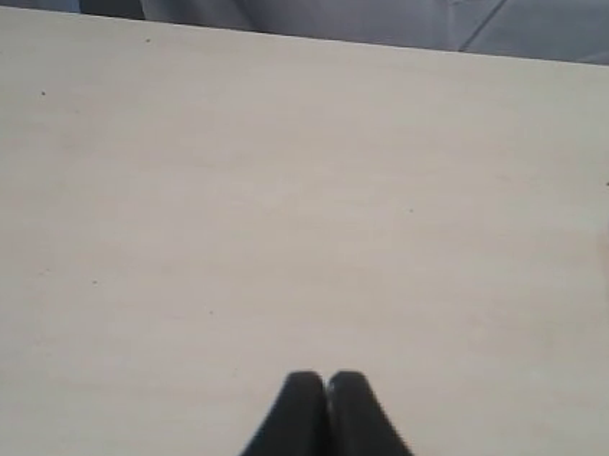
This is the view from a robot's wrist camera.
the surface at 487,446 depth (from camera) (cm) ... 31
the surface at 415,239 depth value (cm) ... 42
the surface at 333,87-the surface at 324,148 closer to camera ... surface at 324,148
